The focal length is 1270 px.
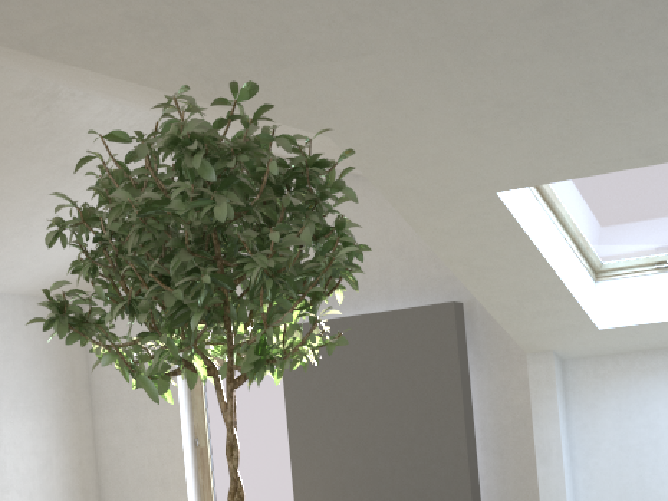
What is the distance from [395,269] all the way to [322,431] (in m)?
1.47

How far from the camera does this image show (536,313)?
329 inches

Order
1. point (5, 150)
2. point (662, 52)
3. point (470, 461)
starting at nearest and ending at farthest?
point (662, 52) → point (5, 150) → point (470, 461)

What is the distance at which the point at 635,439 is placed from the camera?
28.4 ft

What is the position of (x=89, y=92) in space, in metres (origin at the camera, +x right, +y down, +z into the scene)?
(-1.58, -1.00, 8.69)

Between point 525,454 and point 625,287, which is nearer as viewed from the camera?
point 625,287

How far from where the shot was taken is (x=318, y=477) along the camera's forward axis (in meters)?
10.4

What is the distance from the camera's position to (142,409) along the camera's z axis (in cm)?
1171

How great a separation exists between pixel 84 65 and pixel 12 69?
2025 millimetres

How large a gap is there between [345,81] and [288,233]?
11.9 ft

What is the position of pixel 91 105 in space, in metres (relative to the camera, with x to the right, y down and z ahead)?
(-1.64, -0.96, 9.07)

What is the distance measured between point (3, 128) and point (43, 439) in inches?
138

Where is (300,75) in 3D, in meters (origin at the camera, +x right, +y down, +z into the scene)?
(-0.15, -0.82, 6.32)

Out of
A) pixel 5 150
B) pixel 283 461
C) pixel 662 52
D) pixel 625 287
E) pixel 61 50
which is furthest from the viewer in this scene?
pixel 283 461

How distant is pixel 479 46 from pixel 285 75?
0.97m

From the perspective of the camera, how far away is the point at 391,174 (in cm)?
702

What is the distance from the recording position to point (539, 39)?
5874 mm

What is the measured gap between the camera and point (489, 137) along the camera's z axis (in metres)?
6.60

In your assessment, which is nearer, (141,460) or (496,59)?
(496,59)

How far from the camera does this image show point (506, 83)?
619 centimetres

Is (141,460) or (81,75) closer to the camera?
(81,75)

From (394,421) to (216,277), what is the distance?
24.8 ft

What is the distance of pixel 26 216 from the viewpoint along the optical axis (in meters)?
10.1
